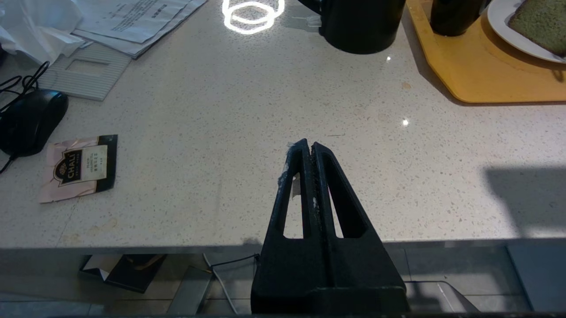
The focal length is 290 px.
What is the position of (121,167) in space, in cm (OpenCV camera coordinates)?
(-21.7, 1.0, 38.6)

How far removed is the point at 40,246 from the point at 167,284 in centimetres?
84.4

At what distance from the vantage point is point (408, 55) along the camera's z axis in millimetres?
494

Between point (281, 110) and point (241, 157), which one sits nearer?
point (241, 157)

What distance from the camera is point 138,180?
0.376 metres

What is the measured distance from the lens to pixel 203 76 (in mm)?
474

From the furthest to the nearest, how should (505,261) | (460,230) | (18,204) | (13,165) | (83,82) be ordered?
(505,261) > (83,82) > (13,165) > (18,204) > (460,230)

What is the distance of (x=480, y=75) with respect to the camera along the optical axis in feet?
1.518

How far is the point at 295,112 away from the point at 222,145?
0.118 m

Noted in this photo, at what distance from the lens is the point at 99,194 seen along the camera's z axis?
36.9 centimetres

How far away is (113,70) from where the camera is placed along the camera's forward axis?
473 mm

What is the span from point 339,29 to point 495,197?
337 mm

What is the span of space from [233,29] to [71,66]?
0.282 m

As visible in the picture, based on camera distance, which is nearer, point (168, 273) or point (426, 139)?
point (426, 139)

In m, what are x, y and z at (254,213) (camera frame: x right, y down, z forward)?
(-0.035, 0.064, 0.350)

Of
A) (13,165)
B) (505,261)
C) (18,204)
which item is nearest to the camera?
(18,204)

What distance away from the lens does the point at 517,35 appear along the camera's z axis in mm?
490

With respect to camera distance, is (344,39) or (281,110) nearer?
(281,110)

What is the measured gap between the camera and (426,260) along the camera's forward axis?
1.123 meters

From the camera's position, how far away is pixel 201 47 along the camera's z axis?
0.510 meters

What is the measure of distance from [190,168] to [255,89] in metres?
0.163

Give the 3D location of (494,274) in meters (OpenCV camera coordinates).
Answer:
(0.800, 0.434, 1.082)

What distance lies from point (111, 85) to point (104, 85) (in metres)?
0.010
